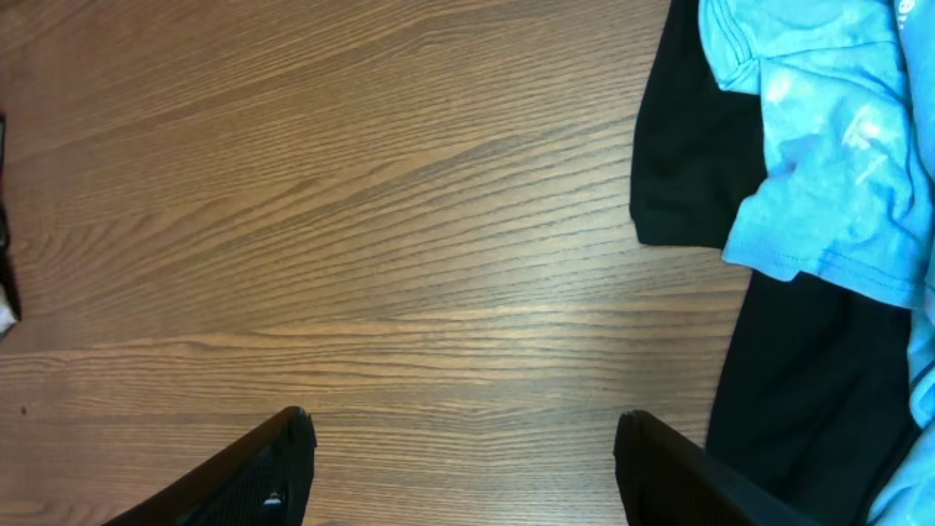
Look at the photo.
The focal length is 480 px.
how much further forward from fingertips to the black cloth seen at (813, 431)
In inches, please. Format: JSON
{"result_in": 5.4}
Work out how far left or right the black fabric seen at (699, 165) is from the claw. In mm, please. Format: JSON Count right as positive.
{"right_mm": 142}
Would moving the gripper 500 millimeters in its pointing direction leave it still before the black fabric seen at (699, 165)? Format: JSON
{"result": false}
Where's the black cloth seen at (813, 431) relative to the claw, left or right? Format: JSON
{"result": "right"}
